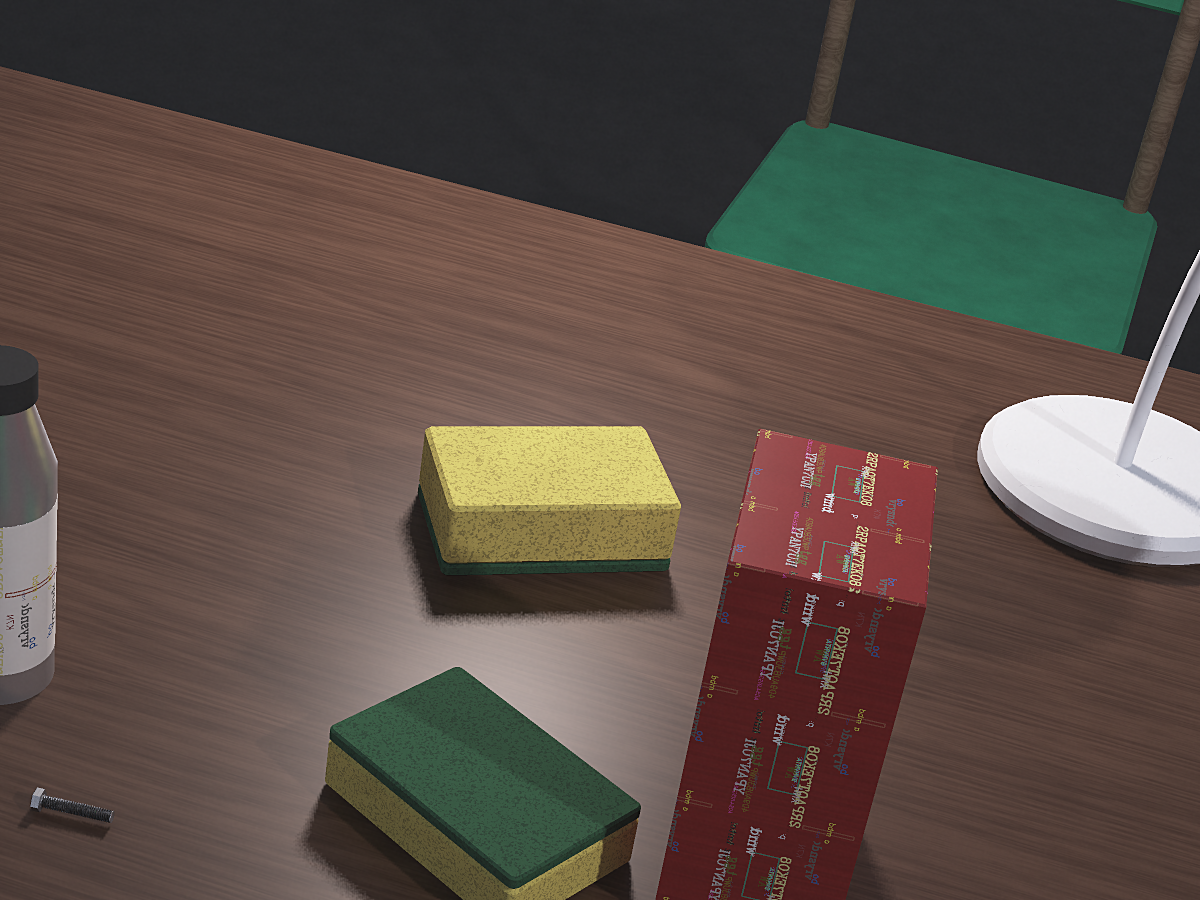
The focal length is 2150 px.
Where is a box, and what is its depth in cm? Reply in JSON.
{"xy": [802, 673], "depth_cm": 74.2}
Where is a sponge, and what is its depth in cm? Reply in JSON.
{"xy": [481, 792], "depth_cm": 81.2}
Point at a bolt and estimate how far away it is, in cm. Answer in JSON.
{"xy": [68, 806], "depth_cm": 80.7}
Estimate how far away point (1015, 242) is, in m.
2.33
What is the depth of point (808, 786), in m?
0.77
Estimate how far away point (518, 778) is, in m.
0.82
